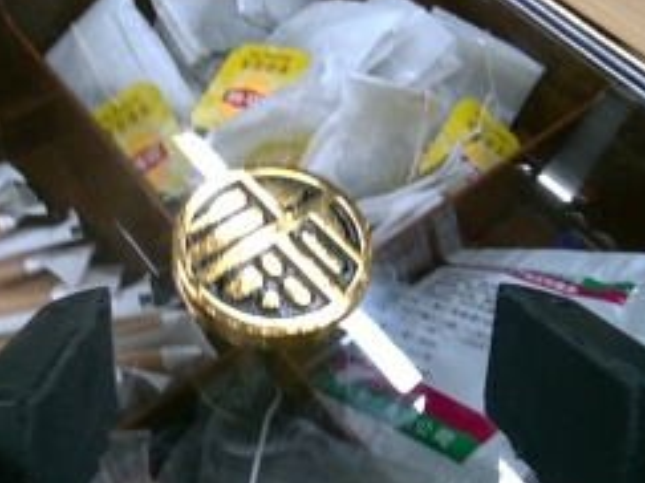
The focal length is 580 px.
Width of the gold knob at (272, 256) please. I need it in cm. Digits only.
3.1
